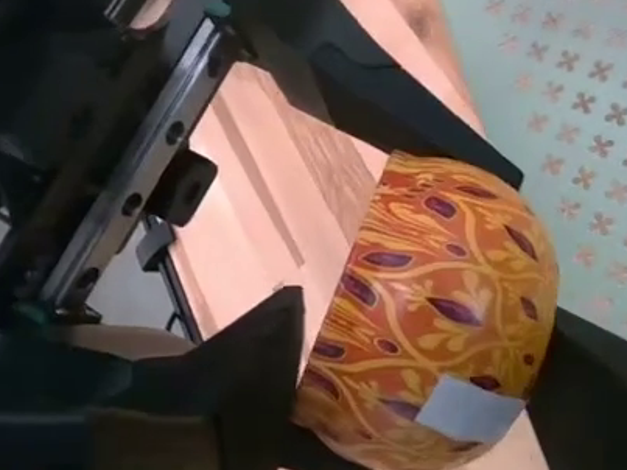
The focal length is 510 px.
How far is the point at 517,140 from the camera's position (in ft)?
0.557

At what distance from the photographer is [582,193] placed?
6.15 inches

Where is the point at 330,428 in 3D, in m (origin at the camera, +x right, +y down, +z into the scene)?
(0.003, 0.032, 0.084)

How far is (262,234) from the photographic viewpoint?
45.5 centimetres

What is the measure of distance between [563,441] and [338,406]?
37 millimetres

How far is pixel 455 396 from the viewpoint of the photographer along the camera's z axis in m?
0.076

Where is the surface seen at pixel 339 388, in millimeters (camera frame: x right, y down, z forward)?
(4, 24, 80)

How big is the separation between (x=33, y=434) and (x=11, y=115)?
91 millimetres

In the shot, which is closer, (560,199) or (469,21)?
(560,199)

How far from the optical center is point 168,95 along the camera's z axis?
0.124 m

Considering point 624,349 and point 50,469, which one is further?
point 624,349

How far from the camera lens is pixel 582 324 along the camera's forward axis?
83mm

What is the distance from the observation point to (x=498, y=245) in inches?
3.12

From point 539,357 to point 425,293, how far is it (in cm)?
2.4

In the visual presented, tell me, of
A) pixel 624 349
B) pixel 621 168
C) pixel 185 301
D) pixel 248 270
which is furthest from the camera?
pixel 185 301

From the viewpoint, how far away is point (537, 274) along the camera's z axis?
0.081 meters

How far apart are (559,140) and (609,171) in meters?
0.019

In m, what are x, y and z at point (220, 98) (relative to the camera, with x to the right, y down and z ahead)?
(-0.090, -0.133, 0.499)

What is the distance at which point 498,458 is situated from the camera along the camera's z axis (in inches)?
12.40

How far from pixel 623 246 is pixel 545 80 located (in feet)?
0.203

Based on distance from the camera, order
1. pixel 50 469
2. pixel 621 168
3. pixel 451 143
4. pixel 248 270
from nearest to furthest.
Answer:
pixel 50 469 < pixel 451 143 < pixel 621 168 < pixel 248 270

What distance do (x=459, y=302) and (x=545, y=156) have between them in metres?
0.112

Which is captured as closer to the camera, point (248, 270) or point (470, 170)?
point (470, 170)
